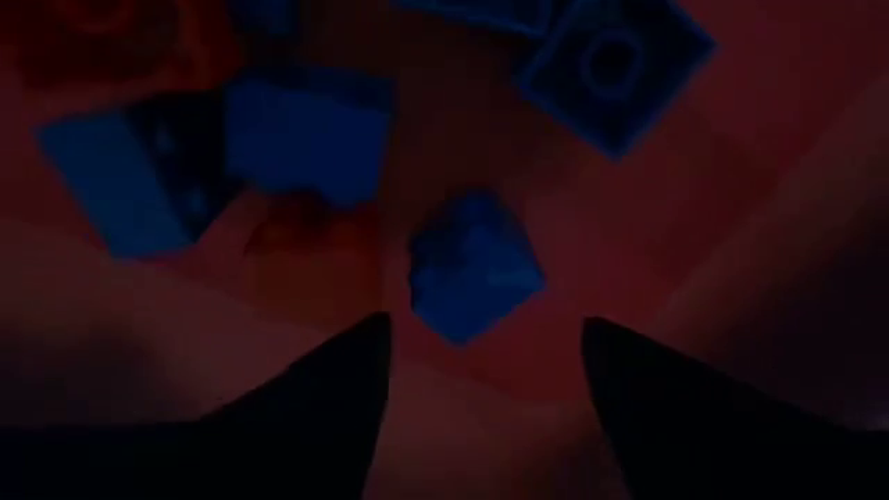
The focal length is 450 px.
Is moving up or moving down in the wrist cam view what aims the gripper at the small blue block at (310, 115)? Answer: Up.
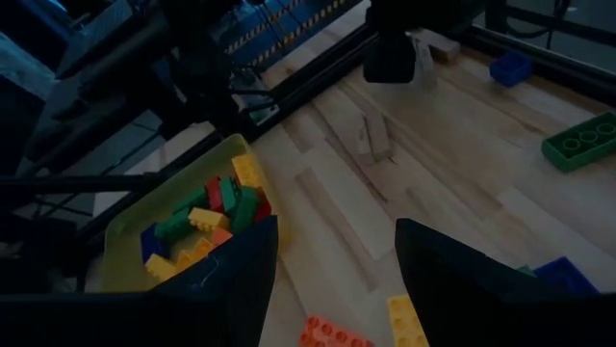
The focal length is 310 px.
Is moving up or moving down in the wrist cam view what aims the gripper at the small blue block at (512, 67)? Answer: Up.
